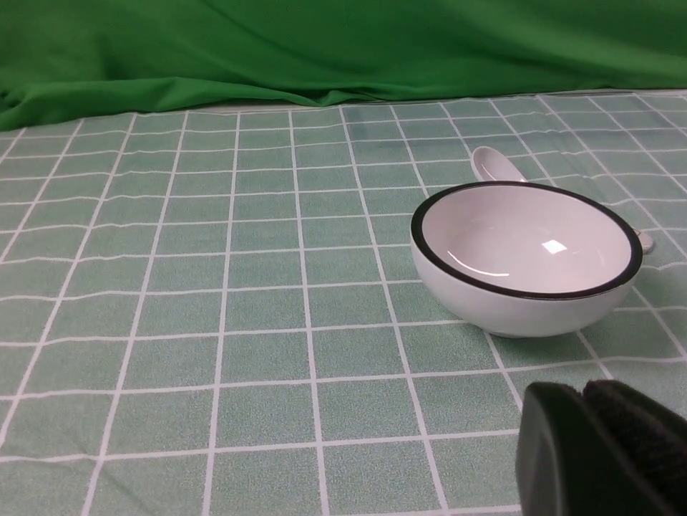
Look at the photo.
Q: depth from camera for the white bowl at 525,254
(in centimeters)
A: 36.3 cm
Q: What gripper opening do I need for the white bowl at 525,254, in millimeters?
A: 111 mm
